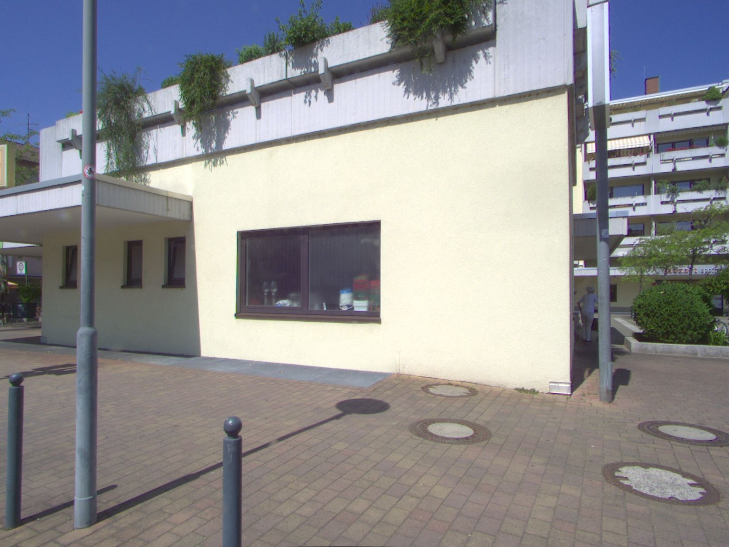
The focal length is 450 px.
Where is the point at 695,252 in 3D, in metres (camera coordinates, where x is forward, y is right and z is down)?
(15.28, 10.79, -0.66)

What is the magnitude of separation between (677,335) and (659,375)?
351 centimetres

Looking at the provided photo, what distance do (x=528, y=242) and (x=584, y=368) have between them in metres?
3.36

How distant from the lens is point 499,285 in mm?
6341

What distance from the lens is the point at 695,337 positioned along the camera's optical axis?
33.9ft

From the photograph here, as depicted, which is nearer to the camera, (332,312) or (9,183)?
(332,312)

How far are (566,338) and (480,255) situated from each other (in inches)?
60.2

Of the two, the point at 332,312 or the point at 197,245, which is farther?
the point at 197,245

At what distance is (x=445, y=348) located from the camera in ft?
21.6

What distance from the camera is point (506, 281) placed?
248 inches

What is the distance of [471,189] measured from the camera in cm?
654

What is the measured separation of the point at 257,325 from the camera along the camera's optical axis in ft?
26.5

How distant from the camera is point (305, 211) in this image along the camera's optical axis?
769 cm

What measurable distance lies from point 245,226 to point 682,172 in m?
33.4

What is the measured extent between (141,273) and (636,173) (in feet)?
109

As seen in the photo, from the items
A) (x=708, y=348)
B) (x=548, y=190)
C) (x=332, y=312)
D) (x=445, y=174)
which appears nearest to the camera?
(x=548, y=190)

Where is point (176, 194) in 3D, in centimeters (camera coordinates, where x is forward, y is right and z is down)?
(866, -371, -150)

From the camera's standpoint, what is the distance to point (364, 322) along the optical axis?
7.14 m

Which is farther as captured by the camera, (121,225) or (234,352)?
(121,225)

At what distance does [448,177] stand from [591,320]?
8.58 metres

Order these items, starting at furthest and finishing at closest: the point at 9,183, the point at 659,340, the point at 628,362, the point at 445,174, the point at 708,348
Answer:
the point at 659,340
the point at 708,348
the point at 628,362
the point at 9,183
the point at 445,174

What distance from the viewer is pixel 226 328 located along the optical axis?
27.5 ft

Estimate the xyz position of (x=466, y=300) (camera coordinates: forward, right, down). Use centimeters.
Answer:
(653, 146, 37)
